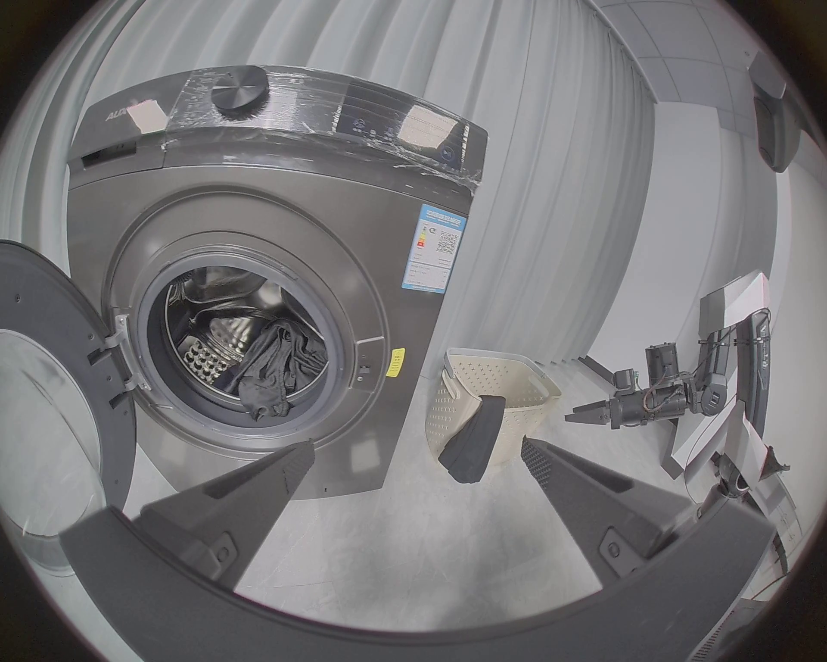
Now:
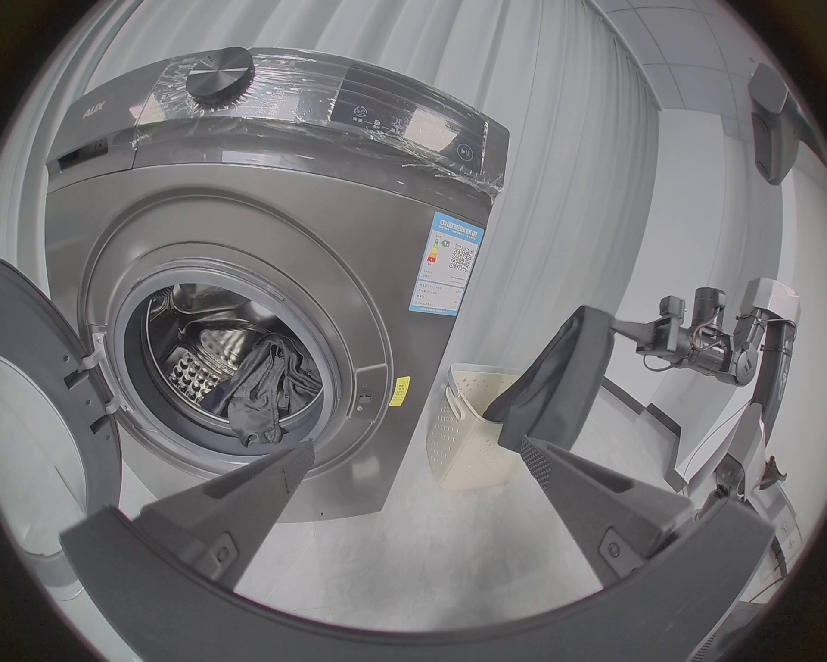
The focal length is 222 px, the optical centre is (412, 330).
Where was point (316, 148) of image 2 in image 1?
[323, 153]
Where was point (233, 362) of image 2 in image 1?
[240, 349]
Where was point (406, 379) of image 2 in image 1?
[401, 351]
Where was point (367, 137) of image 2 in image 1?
[365, 144]
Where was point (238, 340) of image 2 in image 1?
[245, 329]
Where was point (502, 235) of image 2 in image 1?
[495, 226]
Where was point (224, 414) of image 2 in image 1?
[235, 392]
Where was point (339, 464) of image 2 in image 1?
[340, 436]
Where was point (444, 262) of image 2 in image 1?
[432, 246]
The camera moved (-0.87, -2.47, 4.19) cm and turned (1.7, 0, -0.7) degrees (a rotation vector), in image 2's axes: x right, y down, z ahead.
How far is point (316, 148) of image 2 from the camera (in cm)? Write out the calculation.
Match in image 1: (323, 153)
Lens distortion: too large to triangulate
Estimated depth ≈ 14.5 cm
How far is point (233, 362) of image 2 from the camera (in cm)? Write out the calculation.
Match in image 1: (240, 349)
Lens distortion: too large to triangulate
Estimated depth ≈ 49.9 cm
